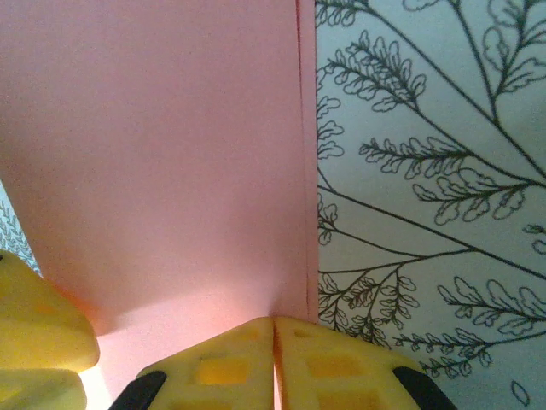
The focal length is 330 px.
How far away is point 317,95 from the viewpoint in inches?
2.48

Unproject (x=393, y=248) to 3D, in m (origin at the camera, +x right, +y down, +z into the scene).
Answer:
(0.023, 0.008, 0.064)

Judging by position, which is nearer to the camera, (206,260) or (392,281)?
(392,281)

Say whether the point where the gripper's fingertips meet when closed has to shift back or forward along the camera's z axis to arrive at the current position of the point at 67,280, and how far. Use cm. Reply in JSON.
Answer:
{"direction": "forward", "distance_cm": 2.5}

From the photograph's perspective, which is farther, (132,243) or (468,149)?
(132,243)

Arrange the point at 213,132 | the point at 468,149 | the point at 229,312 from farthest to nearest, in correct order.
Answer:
the point at 229,312, the point at 213,132, the point at 468,149

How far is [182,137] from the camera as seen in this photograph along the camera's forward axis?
7.9cm

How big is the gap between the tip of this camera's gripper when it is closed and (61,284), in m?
0.085

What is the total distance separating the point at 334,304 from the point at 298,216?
0.023m

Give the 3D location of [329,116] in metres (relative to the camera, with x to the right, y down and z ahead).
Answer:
(0.010, -0.017, 0.063)

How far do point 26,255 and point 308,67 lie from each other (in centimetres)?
22.4

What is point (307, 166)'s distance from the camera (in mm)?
69

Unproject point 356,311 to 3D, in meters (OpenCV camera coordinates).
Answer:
(0.018, 0.024, 0.074)

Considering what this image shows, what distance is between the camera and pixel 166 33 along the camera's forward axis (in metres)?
0.070

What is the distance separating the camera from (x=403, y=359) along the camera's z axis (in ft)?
0.216

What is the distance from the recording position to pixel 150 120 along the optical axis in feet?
0.266

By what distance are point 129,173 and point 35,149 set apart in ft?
0.111

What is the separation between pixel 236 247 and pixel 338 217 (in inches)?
1.13

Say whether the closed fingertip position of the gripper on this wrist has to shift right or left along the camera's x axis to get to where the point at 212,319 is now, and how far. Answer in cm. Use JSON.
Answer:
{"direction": "left", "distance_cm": 2.0}

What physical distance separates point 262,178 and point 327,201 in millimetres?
15

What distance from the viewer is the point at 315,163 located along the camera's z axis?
0.068m

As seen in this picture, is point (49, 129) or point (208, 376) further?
point (49, 129)

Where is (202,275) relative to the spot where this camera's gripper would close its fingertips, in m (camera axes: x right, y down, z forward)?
(-0.022, -0.016, 0.000)

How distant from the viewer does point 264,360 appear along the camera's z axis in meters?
0.067

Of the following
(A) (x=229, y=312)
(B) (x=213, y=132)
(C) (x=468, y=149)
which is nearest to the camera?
(C) (x=468, y=149)

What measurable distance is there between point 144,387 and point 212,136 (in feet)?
0.168

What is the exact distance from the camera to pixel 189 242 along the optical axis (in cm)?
9.1
